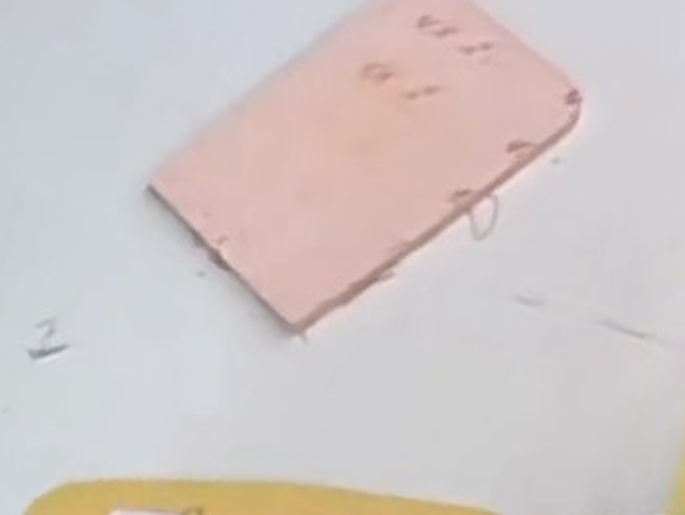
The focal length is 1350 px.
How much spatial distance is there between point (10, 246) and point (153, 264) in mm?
67

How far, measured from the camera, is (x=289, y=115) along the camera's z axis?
0.623m

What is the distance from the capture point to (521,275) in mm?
586

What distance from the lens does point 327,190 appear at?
23.78 inches

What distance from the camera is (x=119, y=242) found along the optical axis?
0.610 meters

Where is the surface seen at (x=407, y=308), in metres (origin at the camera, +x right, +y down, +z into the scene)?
(0.028, 0.022, 0.581)

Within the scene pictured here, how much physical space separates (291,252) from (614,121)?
163 mm

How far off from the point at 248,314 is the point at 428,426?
3.58 inches

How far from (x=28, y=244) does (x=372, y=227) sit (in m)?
0.155

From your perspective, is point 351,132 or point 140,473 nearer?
point 140,473

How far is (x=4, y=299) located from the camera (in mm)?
597

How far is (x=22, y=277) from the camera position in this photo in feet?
1.970

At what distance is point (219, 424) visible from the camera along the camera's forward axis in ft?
1.868

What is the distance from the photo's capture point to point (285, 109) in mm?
625

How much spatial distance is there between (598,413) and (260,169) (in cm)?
18.3

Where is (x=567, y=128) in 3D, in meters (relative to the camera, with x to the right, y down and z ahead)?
(0.104, -0.059, 0.616)

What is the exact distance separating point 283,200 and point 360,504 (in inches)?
5.55

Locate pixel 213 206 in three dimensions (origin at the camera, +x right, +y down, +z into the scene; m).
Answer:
(-0.057, -0.023, 0.603)

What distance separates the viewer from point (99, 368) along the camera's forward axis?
580 millimetres
